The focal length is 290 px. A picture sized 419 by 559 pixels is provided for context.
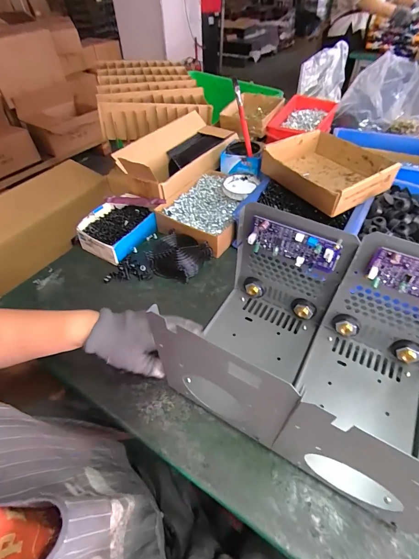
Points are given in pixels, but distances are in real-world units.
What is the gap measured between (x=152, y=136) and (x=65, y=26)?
2.171m

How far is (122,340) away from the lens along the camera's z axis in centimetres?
36.4

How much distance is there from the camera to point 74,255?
1.976 feet

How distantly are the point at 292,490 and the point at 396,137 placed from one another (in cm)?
91.0

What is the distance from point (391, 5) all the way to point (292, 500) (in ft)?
8.080

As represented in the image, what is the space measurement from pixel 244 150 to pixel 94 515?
73.2 cm

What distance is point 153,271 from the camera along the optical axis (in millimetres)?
573

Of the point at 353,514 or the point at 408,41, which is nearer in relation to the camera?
the point at 353,514

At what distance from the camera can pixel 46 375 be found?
0.714 m

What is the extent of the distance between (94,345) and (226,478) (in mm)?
223

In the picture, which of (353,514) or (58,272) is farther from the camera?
(58,272)

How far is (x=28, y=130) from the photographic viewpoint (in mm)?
1959

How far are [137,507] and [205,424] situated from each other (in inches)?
4.96

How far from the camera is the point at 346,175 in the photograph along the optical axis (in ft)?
2.112

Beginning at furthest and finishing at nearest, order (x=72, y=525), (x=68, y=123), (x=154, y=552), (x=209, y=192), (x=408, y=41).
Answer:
(x=68, y=123) > (x=408, y=41) > (x=209, y=192) > (x=154, y=552) > (x=72, y=525)

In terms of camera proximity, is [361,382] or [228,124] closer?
[361,382]

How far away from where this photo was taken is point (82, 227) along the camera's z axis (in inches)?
23.48

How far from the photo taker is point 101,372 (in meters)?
0.431

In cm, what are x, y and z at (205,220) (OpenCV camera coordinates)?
(-0.9, -12.6, 62.7)

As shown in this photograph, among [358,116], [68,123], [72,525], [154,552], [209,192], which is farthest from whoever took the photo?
[68,123]

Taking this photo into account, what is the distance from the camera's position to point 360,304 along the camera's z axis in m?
0.413

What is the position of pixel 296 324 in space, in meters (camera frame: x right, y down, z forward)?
(0.140, 0.072, 0.474)

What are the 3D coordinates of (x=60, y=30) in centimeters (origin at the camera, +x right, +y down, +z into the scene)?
(-104.1, -173.4, 205.6)
